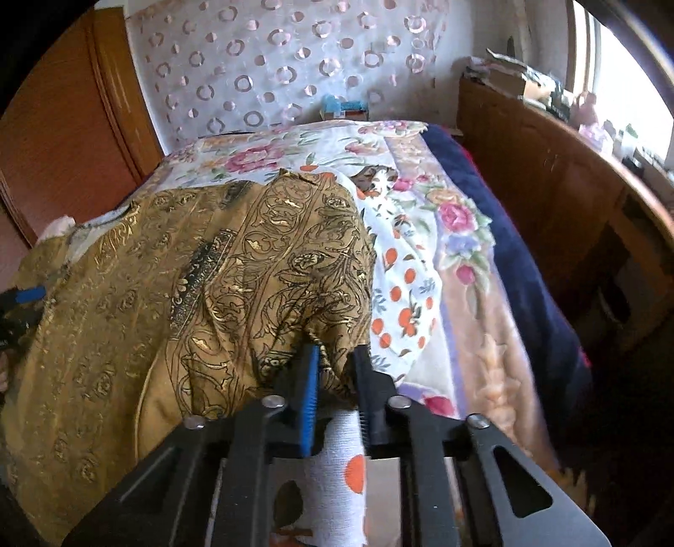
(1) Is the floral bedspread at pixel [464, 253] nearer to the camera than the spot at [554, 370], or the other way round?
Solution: the spot at [554, 370]
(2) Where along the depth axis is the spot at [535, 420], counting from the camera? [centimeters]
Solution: 32.4 cm
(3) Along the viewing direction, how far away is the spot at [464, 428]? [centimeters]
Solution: 6.2 cm
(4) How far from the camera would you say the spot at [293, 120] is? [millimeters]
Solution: 1664 mm
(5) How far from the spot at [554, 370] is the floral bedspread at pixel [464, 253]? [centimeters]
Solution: 35.5 cm
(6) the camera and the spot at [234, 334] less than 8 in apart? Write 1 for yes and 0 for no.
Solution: 1
